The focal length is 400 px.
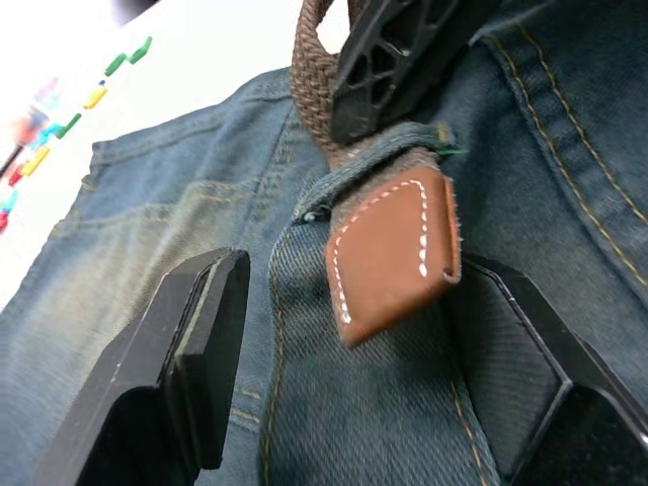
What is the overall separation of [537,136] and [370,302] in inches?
2.61

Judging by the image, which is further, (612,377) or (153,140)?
(153,140)

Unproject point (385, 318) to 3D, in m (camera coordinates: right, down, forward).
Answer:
(0.011, 0.013, 0.071)

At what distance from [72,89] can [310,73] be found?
0.65 metres

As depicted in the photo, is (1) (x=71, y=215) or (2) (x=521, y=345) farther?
(1) (x=71, y=215)

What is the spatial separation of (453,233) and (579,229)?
1.61 inches

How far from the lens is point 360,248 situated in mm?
80

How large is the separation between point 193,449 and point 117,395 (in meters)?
0.02

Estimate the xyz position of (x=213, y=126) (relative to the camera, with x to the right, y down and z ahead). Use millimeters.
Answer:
(-62, -65, 226)

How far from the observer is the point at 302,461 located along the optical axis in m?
0.09

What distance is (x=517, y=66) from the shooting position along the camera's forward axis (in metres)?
0.11

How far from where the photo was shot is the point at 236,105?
0.21 m

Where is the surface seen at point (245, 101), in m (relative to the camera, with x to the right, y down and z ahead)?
(-0.041, -0.074, 0.211)

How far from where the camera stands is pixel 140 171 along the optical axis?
26.3cm

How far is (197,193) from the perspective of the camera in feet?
0.64

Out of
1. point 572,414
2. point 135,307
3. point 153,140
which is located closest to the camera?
point 572,414

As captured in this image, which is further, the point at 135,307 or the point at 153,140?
the point at 153,140

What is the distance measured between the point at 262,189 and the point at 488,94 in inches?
3.72

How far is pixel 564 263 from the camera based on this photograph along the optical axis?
0.294ft

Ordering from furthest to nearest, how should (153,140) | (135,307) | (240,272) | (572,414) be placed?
(153,140), (135,307), (240,272), (572,414)

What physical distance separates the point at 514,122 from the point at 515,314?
2.53 inches

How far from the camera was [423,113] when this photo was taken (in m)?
0.12

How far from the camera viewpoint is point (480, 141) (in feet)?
0.35
